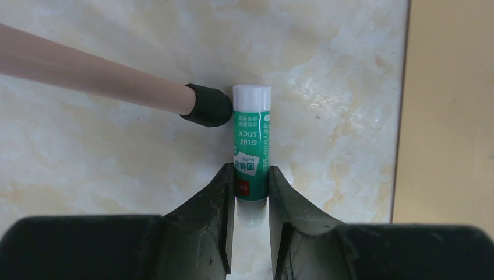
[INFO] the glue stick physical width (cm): 1.8
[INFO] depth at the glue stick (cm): 12.4
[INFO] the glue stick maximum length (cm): 6.1
